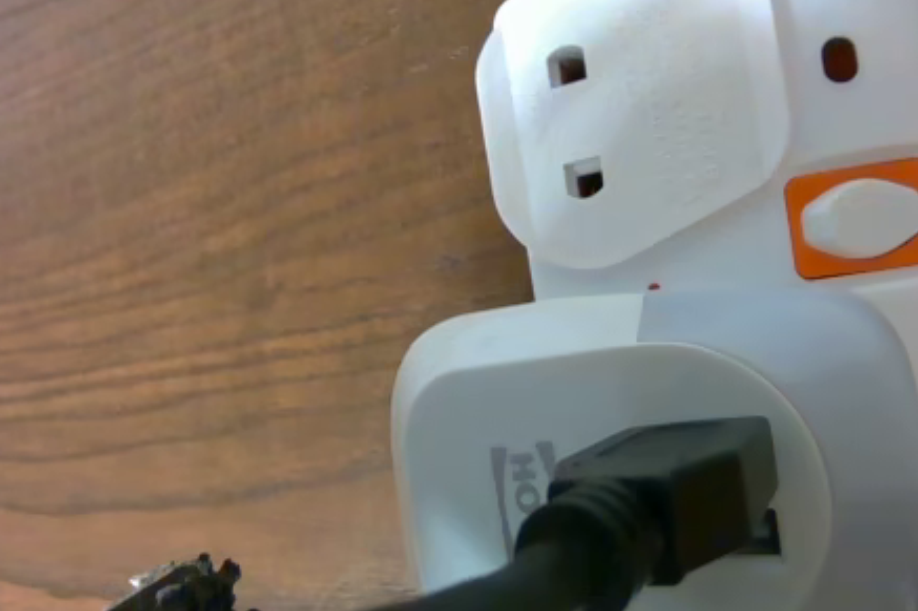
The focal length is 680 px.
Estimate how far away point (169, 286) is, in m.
0.18
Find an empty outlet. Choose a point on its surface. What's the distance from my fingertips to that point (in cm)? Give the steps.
Where the fingertips would meet: at (527, 601), depth ~ 9.5 cm
Empty outlet: at (641, 114), depth ~ 10.5 cm
Forward = object depth - fingertip depth = 10.5 - 9.5 = 1.0 cm
Right of the fingertips ~ 1.8 cm
Down from the fingertips ~ -7.1 cm
Straight-line distance = sqrt(forward**2 + right**2 + down**2) = sqrt(1.0**2 + 1.8**2 + (-7.1)**2) = 7.4 cm
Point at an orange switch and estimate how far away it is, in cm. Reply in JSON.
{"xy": [866, 213], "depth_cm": 9.9}
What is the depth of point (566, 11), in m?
0.11
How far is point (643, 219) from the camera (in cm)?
10.6
